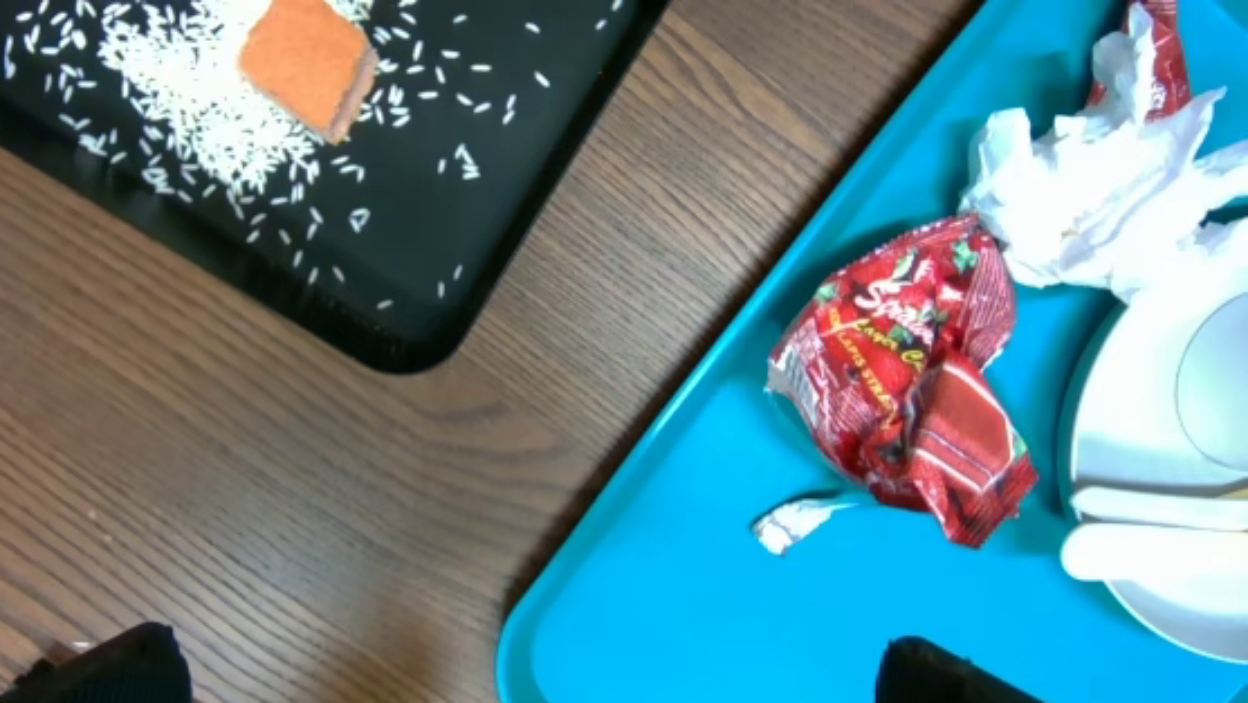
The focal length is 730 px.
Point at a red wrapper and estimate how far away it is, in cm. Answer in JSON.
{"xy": [914, 385], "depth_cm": 27.5}
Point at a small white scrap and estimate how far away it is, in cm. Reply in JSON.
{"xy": [797, 522], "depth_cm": 30.2}
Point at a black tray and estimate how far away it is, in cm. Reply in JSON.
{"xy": [441, 203], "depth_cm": 28.2}
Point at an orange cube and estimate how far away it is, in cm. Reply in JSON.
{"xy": [310, 55], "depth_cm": 25.1}
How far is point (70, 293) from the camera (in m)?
0.286
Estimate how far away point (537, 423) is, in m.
0.299
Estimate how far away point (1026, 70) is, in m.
0.279
